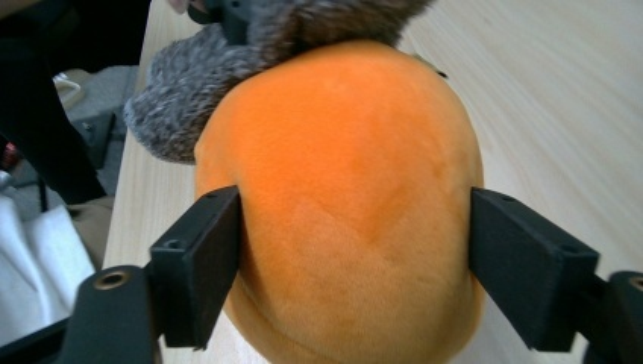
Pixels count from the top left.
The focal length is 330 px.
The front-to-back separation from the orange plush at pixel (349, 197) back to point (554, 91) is 6.8 inches.
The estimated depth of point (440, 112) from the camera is 3.6 inches.
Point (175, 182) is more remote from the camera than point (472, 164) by 5.3 inches.
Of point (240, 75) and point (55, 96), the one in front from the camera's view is point (240, 75).
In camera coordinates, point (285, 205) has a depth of 3.2 inches.
